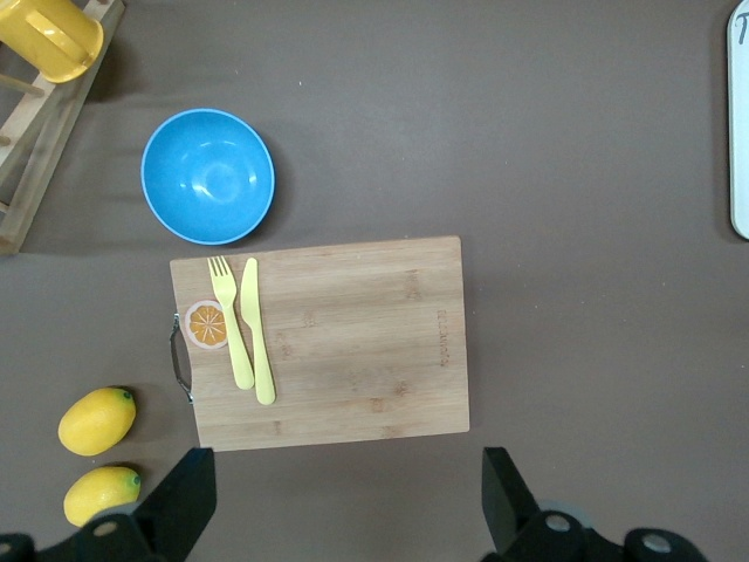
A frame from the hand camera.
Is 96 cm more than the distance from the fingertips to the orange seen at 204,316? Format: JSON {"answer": true}
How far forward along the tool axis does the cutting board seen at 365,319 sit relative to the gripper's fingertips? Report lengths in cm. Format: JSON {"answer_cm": 36.0}
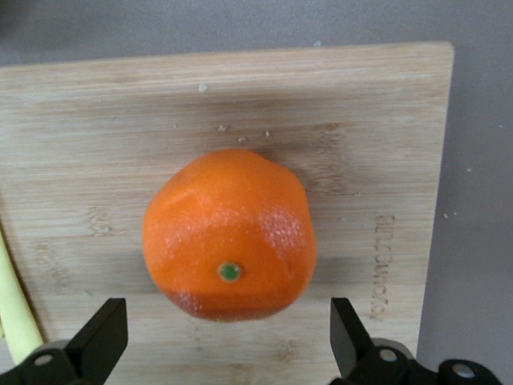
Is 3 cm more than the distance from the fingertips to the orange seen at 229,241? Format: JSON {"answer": false}
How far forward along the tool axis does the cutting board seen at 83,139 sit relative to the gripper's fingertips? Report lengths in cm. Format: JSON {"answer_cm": 1.3}
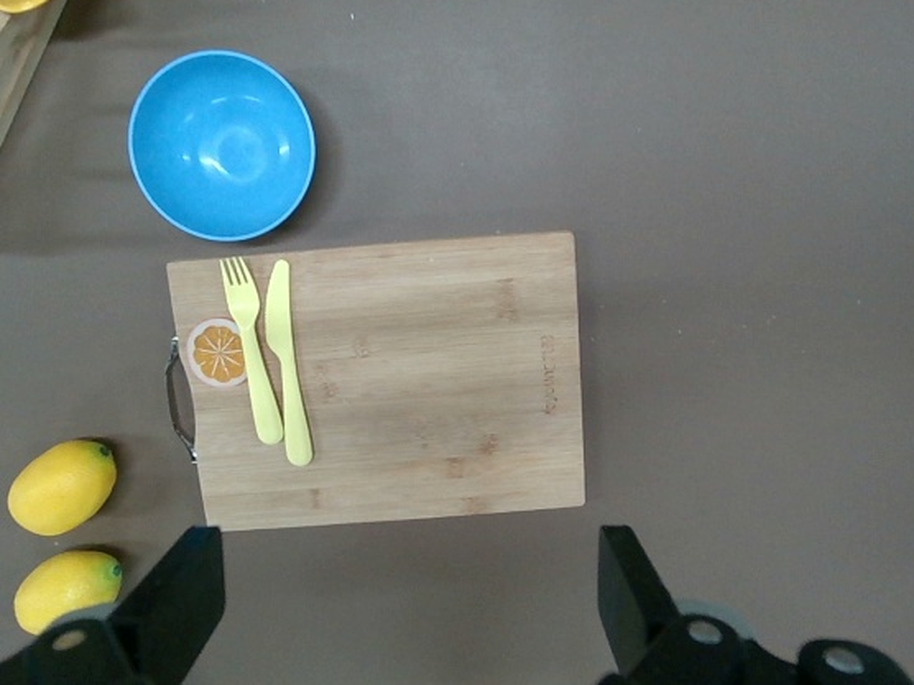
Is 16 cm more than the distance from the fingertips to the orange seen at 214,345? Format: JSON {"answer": false}
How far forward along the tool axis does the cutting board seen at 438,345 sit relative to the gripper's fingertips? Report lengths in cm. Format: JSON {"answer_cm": 36.1}
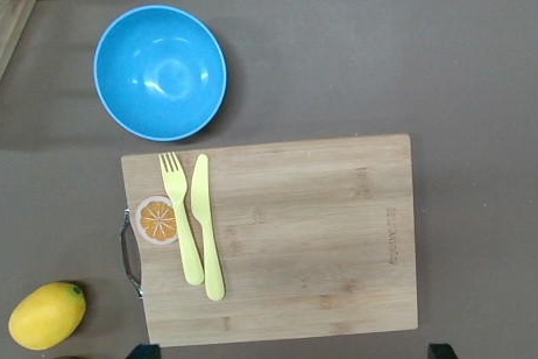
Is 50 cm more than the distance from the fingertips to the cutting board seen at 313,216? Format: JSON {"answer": true}
